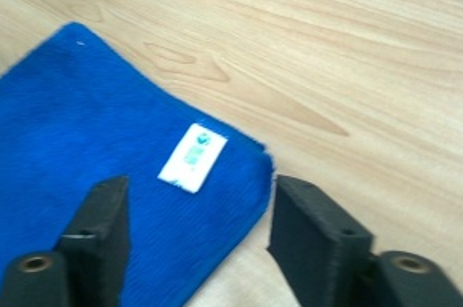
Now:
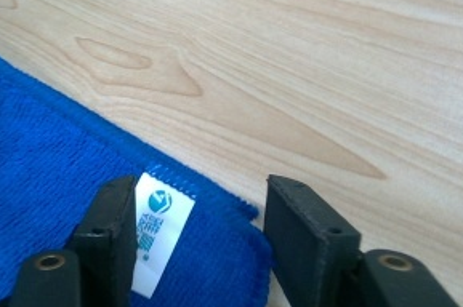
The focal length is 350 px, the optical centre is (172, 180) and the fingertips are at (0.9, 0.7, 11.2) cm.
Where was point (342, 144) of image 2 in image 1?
[321, 114]
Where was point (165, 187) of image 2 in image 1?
[207, 132]
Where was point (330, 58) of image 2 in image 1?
[317, 63]
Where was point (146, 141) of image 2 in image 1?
[193, 106]
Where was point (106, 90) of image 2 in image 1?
[164, 75]
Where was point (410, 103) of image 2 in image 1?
[368, 92]
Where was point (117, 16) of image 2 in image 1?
[172, 30]
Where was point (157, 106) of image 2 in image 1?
[199, 86]
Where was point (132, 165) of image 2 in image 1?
[186, 118]
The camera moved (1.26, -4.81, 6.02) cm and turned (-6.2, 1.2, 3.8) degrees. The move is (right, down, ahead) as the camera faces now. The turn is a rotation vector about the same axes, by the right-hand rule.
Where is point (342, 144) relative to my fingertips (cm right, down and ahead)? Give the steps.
In image 1: (321, 114)
Lens distortion: small
With the camera's turn undone = (321, 114) rotated by (6.2, -1.2, -3.8) degrees = (310, 65)
Disparity in y = 65 − 144 = -79 px
Pixels from centre = 65 − 180 = -115 px
Depth = (focal length × move down − pixels from centre × move ahead) ÷ disparity = (350 × (-4.81) − (-115) × 6.02) ÷ (-79) = (-1683.5 − (-692.3)) ÷ (-79) = -991.2 ÷ (-79) = 12.5 cm
Right of the camera = (x − centre x) × depth ÷ focal length = (342 − 172) × 12.5 ÷ 350 = 6.1 cm
Down from the camera = (y − centre y) × depth ÷ focal length = (144 − 180) × 12.5 ÷ 350 = -1.3 cm
From the fingertips = (right, down, depth) − fingertips = (6.1, -1.3, 12.5) − (0.9, 0.7, 11.2) = (5.2, -2.0, 1.3) cm
Would closing now pinch that exact spot? no
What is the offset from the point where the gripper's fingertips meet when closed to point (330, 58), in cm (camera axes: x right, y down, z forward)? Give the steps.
In image 1: (317, 63)
Lens distortion: small
With the camera's turn undone = (317, 63) rotated by (6.2, -1.2, -3.8) degrees = (305, 11)
Disparity in y = 11 − 58 = -47 px
Pixels from centre = 11 − 180 = -169 px
Depth = (focal length × move down − pixels from centre × move ahead) ÷ disparity = (350 × (-4.81) − (-169) × 6.02) ÷ (-47) = (-1683.5 − (-1017.38)) ÷ (-47) = -666.12 ÷ (-47) = 14.2 cm
Right of the camera = (x − centre x) × depth ÷ focal length = (330 − 172) × 14.2 ÷ 350 = 6.4 cm
Down from the camera = (y − centre y) × depth ÷ focal length = (58 − 180) × 14.2 ÷ 350 = -4.9 cm
From the fingertips = (right, down, depth) − fingertips = (6.4, -4.9, 14.2) − (0.9, 0.7, 11.2) = (5.5, -5.6, 3.0) cm
Would closing now pinch that exact spot? no
